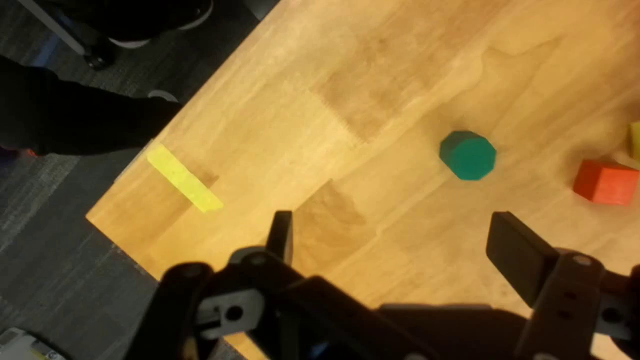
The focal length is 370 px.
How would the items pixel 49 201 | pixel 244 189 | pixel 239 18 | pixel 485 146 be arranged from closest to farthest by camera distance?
pixel 485 146
pixel 244 189
pixel 239 18
pixel 49 201

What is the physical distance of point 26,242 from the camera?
1.324m

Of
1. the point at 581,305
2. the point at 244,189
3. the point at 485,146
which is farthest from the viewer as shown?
the point at 244,189

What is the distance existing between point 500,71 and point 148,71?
1.061m

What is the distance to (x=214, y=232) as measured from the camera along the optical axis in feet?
1.297

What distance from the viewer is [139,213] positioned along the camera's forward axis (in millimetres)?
396

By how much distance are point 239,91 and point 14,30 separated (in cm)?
118.5

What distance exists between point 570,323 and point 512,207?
310mm

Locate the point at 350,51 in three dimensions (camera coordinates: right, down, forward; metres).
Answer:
(0.026, -0.118, 0.331)

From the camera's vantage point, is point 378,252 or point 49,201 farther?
point 49,201

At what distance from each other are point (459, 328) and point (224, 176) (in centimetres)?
31.8

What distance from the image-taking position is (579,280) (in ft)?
0.327

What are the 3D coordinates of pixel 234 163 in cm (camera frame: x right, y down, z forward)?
(-8.8, -1.9, 37.0)

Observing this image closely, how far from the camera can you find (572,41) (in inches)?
12.40

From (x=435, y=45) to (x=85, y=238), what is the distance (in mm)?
1400

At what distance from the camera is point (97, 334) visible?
1429 mm

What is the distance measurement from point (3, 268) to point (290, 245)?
1.720 meters

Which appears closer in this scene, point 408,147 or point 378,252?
point 408,147

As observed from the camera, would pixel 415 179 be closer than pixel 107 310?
Yes

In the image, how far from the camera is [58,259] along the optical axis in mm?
1339

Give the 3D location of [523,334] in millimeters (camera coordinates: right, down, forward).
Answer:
(42, 32, 76)

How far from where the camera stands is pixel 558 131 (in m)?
0.338

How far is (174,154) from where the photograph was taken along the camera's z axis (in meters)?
0.372
